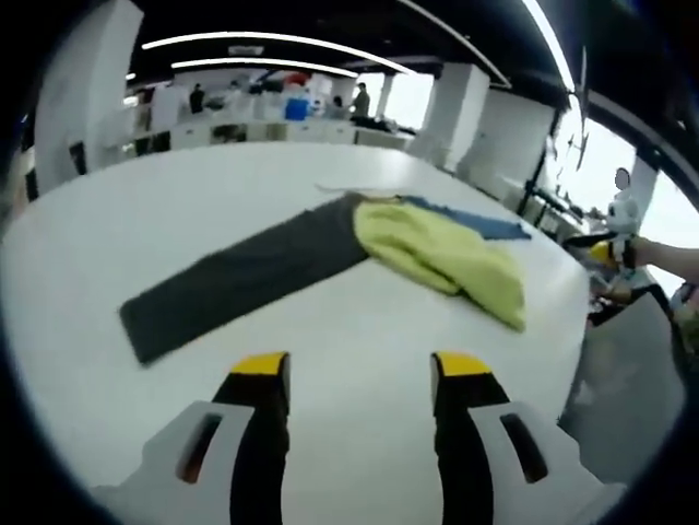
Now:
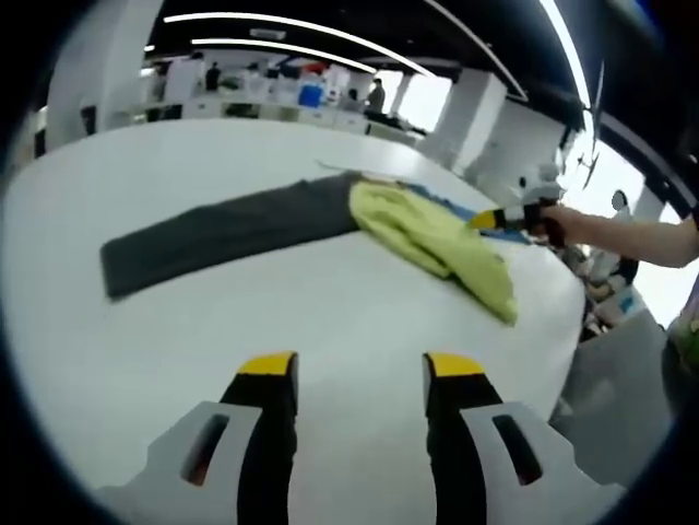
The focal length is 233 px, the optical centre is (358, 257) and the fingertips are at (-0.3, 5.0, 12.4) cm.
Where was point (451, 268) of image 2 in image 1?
[460, 284]
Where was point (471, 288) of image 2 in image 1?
[480, 301]
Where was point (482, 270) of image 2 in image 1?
[489, 281]
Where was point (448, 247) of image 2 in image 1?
[455, 262]
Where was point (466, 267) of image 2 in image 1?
[475, 280]
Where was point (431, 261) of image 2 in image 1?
[440, 280]
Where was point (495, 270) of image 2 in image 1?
[502, 278]
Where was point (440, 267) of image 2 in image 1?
[449, 284]
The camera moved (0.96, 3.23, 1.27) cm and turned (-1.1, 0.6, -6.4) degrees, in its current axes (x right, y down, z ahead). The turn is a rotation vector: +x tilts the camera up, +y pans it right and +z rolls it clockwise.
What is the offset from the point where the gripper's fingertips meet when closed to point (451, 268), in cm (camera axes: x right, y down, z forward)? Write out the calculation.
In image 1: (460, 284)
Lens distortion: too large to triangulate
Estimated depth ~ 27.8 cm
Right of the camera ~ 11.7 cm
Down from the camera ~ 1.3 cm
From the fingertips = (right, down, depth) - fingertips = (11.7, 1.3, 27.8) - (-0.3, 5.0, 12.4) = (12.0, -3.7, 15.4) cm
Would the fingertips close on that exact spot? no
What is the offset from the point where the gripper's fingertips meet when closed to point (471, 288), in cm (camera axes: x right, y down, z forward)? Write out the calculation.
In image 1: (480, 301)
Lens distortion: too large to triangulate
Estimated depth ~ 26.6 cm
Right of the camera ~ 14.2 cm
Down from the camera ~ 3.8 cm
From the fingertips = (right, down, depth) - fingertips = (14.2, 3.8, 26.6) - (-0.3, 5.0, 12.4) = (14.5, -1.2, 14.2) cm
Would the fingertips close on that exact spot? no
